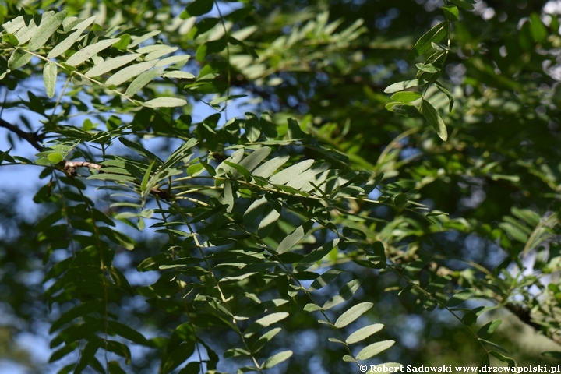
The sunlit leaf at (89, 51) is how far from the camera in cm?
41.0 cm
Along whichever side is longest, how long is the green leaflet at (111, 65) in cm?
2.8 cm
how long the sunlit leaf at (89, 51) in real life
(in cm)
2.8 cm
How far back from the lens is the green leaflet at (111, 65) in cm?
41.1 cm
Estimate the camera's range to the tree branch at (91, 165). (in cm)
41.7 cm
